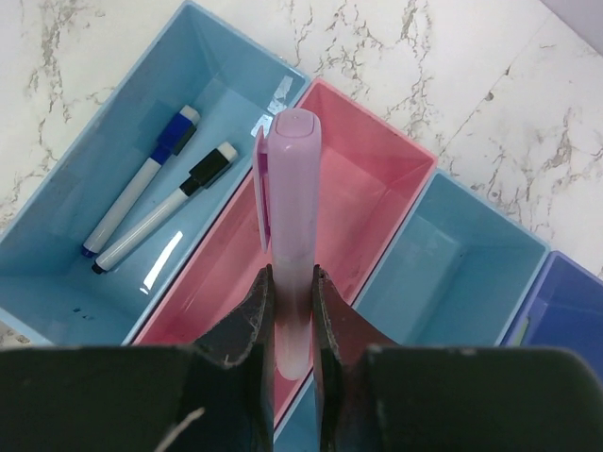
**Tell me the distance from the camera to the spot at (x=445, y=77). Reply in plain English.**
The z-distance from the camera to the spot at (x=445, y=77) is 26.7 centimetres.

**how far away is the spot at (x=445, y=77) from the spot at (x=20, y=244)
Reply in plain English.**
The distance separating the spot at (x=20, y=244) and the spot at (x=445, y=77) is roughly 28.2 centimetres.

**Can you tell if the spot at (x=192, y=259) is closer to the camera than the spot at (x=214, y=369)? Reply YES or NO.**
NO

